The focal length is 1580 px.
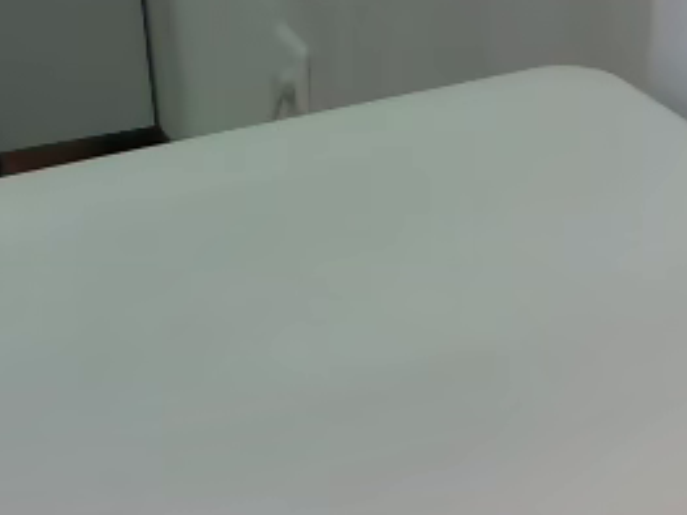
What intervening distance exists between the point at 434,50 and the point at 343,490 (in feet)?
2.474

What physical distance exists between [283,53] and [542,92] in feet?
2.712

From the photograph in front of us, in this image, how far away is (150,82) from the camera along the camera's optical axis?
2.014m

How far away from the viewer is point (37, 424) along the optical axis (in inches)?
20.01

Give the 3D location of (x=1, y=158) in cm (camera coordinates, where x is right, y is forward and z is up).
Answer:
(-44.7, 203.4, 12.9)

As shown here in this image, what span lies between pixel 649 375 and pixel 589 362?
0.064ft

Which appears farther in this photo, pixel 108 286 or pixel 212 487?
pixel 108 286

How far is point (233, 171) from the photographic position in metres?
0.662

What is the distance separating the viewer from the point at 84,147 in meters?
2.056

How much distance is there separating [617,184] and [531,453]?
0.603ft

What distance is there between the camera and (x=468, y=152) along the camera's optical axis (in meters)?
0.674

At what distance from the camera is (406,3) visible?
1.229 metres

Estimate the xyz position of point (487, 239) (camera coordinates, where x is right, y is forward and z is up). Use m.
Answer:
(0.054, 0.610, 0.007)

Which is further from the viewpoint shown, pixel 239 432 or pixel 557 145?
pixel 557 145

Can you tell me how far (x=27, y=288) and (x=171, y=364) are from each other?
0.077 m

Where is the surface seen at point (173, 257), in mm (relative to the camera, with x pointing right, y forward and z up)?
(-64, 600, 0)

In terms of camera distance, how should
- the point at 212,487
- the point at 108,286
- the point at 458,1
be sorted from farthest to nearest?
the point at 458,1 > the point at 108,286 > the point at 212,487

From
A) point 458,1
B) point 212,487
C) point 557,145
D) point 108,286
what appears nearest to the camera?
point 212,487

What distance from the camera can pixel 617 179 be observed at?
0.652 m

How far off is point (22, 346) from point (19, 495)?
0.083m

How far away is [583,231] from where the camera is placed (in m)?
0.616

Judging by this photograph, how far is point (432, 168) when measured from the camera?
2.174 feet

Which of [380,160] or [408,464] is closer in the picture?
[408,464]
